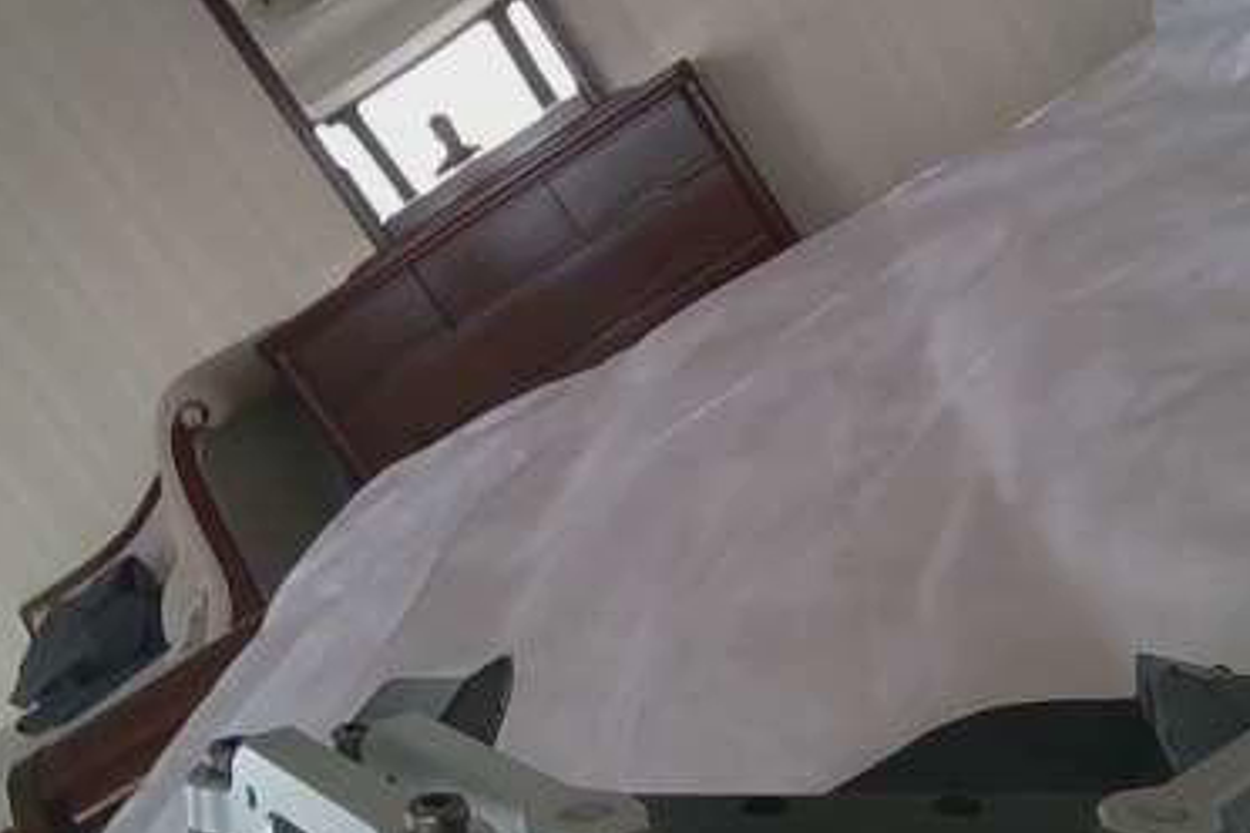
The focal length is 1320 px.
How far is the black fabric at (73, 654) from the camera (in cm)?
318.9
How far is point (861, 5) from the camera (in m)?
3.256
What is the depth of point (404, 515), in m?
1.238
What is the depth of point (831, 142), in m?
3.331
